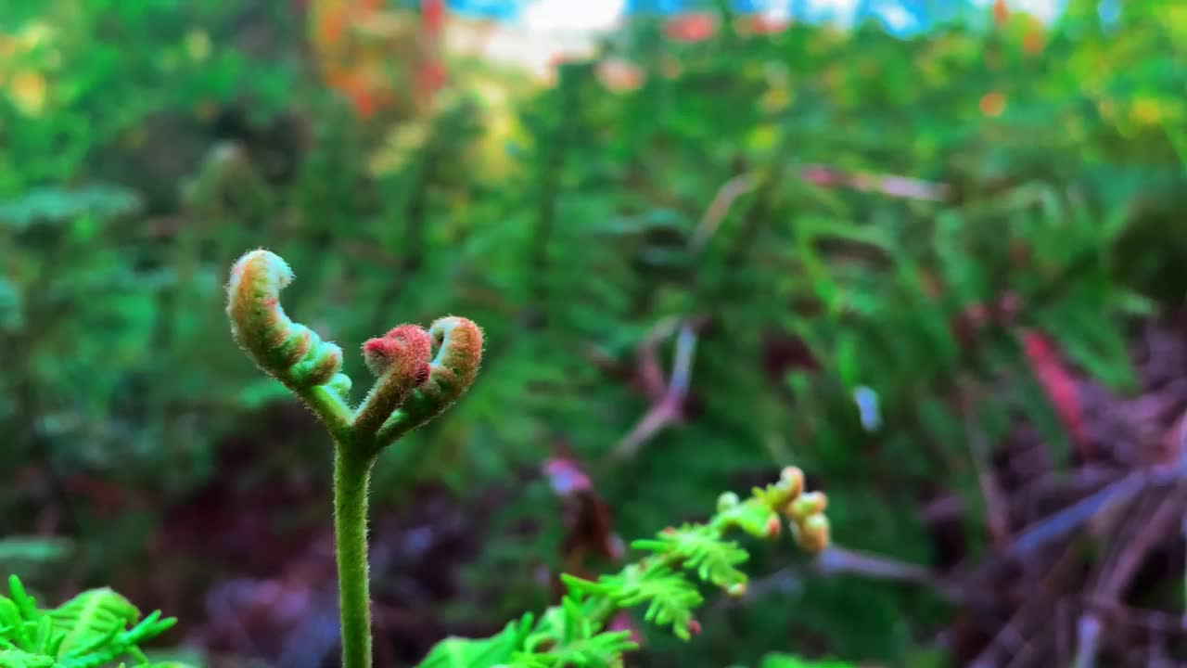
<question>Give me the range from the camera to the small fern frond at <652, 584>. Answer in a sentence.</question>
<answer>In camera coordinates, the small fern frond at <652, 584> has a depth of 22.2 cm.</answer>
